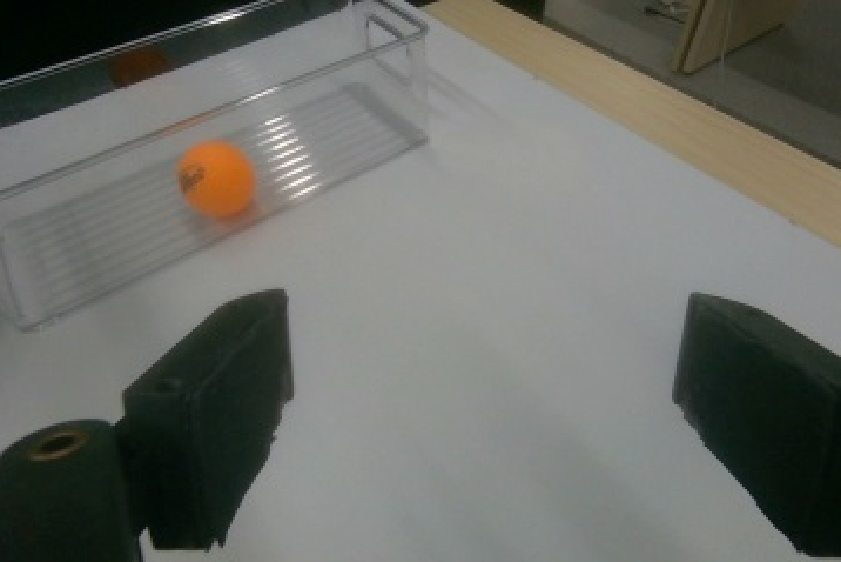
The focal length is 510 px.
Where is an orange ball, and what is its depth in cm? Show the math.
Location: (217, 177)
Edges: (216, 142), (216, 217)
Size in pixels = 217 - 142 = 75 px
Physical size ≈ 4.0 cm
Distance from the camera = focal length × physical size / size in pixels = 510 × 4.0 / 75 = 27.2 cm
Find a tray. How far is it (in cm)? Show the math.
Location: (50, 241)
Edges: (150, 38), (213, 240)
Size in pixels = √((213 - 150)² + (240 - 38)²) = 212 px
Physical size ≈ 12.1 cm
Distance from the camera = focal length × physical size / size in pixels = 510 × 12.1 / 212 = 29.1 cm
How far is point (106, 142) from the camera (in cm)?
30.5
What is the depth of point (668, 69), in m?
1.647
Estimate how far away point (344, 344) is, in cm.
24.2
